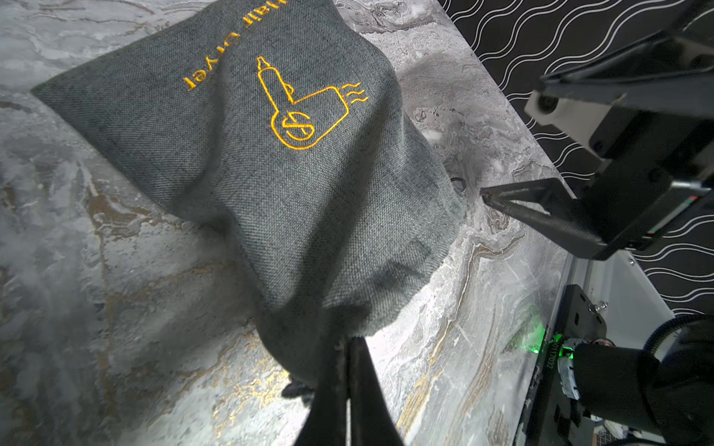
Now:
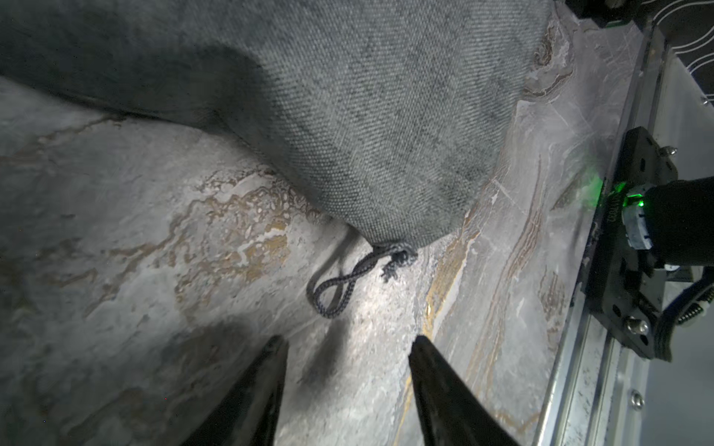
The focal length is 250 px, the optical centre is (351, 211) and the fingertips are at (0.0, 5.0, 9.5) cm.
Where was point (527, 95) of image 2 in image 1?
[488, 254]
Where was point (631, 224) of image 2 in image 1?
[564, 374]
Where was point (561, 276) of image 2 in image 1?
[506, 416]
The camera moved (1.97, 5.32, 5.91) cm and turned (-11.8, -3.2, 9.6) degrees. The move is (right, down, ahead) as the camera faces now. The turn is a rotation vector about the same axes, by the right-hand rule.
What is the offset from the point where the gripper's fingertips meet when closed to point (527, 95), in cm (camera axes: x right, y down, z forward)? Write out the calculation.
Match in image 1: (488, 254)
Lens distortion: small, but non-square pixels can throw off triangulation
Depth ≈ 21.1 cm
Right of the camera ≈ 14.9 cm
Down from the camera ≈ -9.1 cm
Offset = (right, down, depth) - fingertips = (14.9, -9.1, 21.1) - (0.0, 5.0, 9.5) = (14.9, -14.1, 11.6) cm
Between the fingers? no
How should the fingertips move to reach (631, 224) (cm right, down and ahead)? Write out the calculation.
Match in image 1: (564, 374)
Lens distortion: small, but non-square pixels can throw off triangulation
Depth ≈ 20.7 cm
Right of the camera = (x - centre x) × depth / focal length = (631 - 351) × 20.7 / 250 = 23.2 cm
Down from the camera = (y - centre y) × depth / focal length = (224 - 211) × 20.7 / 250 = 1.1 cm
Offset = (right, down, depth) - fingertips = (23.2, 1.1, 20.7) - (0.0, 5.0, 9.5) = (23.2, -3.9, 11.2) cm
Between the fingers? no
